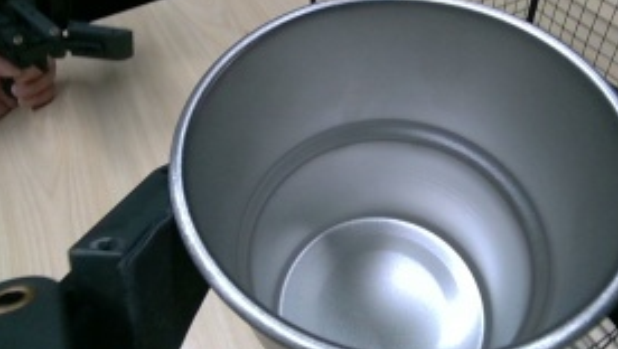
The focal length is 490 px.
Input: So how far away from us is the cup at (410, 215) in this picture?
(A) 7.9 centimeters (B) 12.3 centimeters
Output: B
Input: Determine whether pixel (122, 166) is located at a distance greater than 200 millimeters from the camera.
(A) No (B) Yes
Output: B
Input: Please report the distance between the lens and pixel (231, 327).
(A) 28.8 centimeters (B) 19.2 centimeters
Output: A
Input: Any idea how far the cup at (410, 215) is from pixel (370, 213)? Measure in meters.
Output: 0.010 meters
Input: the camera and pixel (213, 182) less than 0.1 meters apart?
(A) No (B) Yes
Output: B
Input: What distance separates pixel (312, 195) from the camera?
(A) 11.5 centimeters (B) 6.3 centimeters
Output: A
